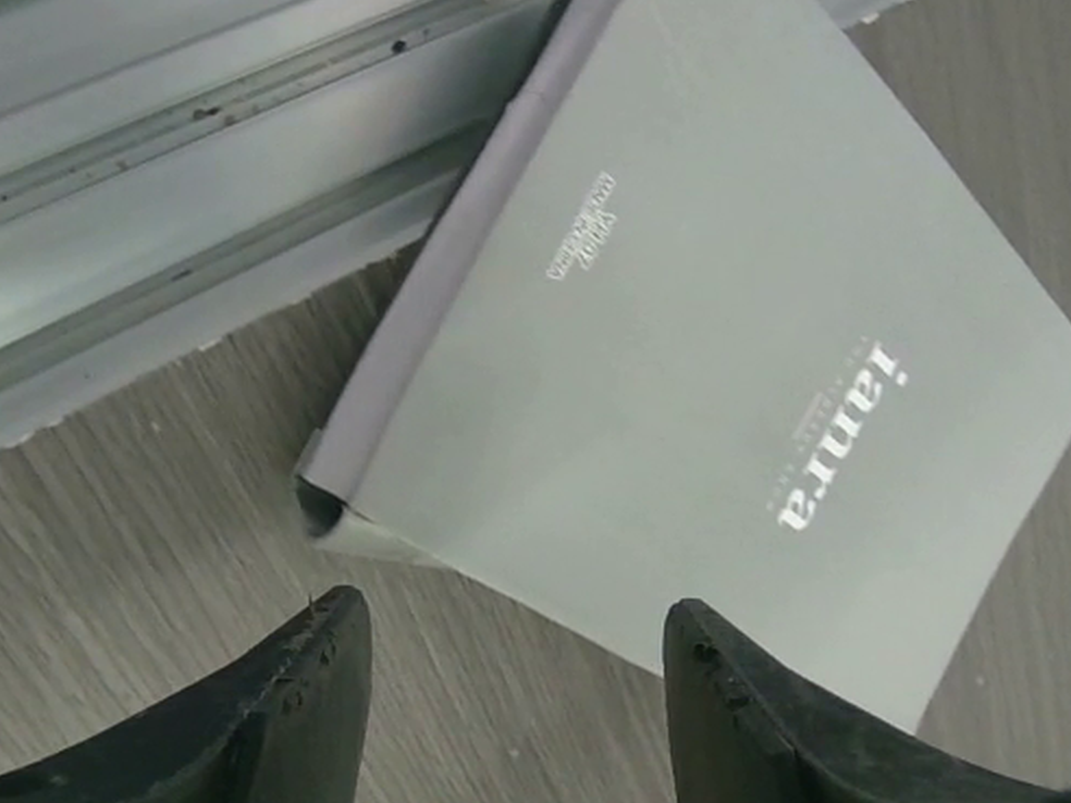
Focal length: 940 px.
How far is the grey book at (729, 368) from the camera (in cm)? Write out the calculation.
Real span ≈ 15.8 cm
Endpoints: (585, 634), (883, 85)
Span in pixels = sqrt((883 - 585)^2 + (634 - 85)^2) = 625 px
Depth = focal length * real span / span in pixels = 940 * 15.8 / 625 = 23.8 cm
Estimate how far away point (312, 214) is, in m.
0.224
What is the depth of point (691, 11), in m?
0.205
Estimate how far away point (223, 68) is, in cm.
21.0
